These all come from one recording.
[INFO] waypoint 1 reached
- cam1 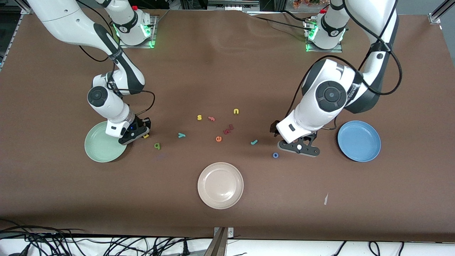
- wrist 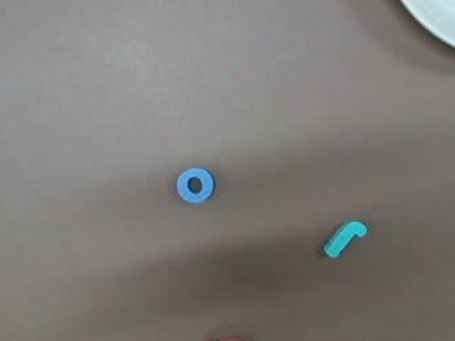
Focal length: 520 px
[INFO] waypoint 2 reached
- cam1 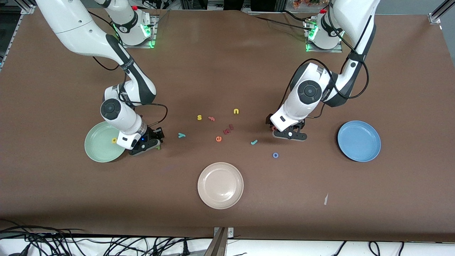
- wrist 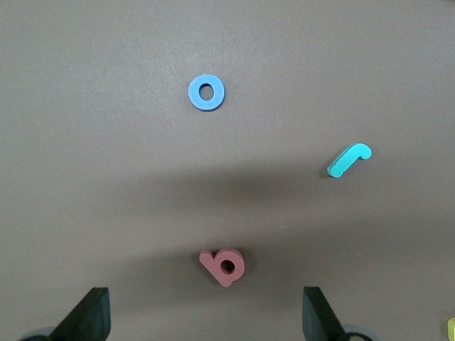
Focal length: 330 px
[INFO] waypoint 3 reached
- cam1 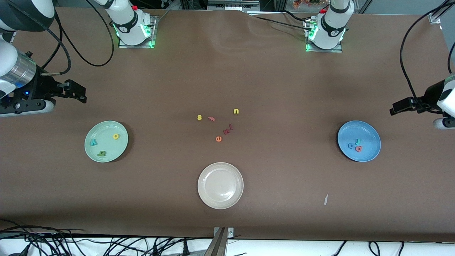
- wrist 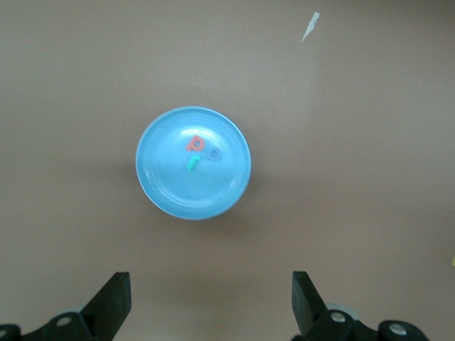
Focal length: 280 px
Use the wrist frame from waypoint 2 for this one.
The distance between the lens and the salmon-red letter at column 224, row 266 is 0.250 metres.
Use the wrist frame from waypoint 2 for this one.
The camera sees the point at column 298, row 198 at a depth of 0.246 metres.
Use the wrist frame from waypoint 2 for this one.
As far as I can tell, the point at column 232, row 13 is 0.227 metres from the camera.
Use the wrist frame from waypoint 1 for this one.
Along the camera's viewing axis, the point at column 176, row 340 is 0.380 metres out.
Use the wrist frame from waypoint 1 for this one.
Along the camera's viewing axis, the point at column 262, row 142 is 0.366 metres out.
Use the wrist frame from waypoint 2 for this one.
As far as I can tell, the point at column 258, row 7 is 0.227 metres from the camera.
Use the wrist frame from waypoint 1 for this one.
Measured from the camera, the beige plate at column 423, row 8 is 0.344 metres away.
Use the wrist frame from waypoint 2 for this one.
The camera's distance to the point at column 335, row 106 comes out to 0.238 metres.
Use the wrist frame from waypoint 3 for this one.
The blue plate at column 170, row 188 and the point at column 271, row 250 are 0.230 metres apart.
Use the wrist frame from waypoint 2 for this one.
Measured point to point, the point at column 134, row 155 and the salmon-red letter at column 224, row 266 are 0.106 metres apart.
